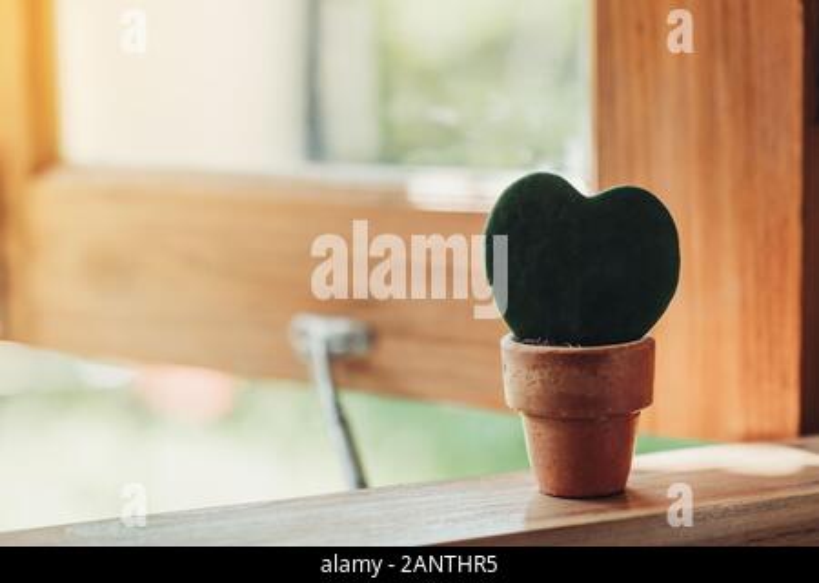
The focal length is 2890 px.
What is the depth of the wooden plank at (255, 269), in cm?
129.5
